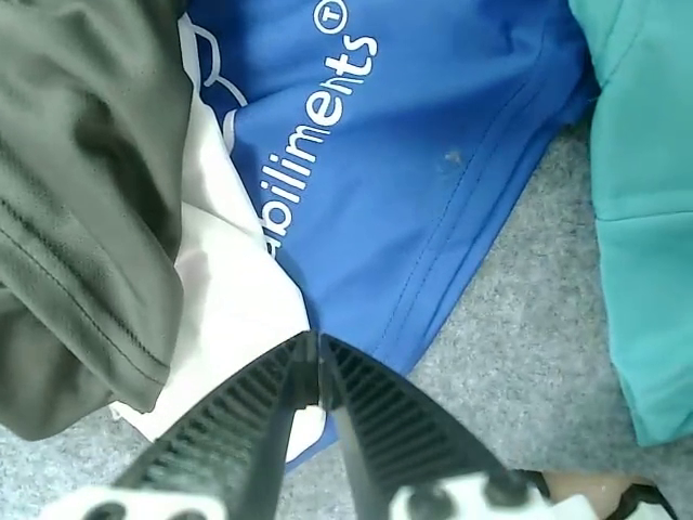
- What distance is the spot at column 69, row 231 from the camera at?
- About 16.8 cm.
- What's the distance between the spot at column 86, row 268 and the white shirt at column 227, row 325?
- About 6.3 cm.
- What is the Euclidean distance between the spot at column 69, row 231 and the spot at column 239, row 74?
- About 8.6 cm.
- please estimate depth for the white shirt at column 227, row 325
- About 21.3 cm.
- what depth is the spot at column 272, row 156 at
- About 20.0 cm.
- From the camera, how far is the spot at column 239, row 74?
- About 19.3 cm.
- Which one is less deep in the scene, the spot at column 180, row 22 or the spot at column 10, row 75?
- The spot at column 10, row 75.
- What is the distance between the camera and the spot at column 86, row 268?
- About 17.2 cm.
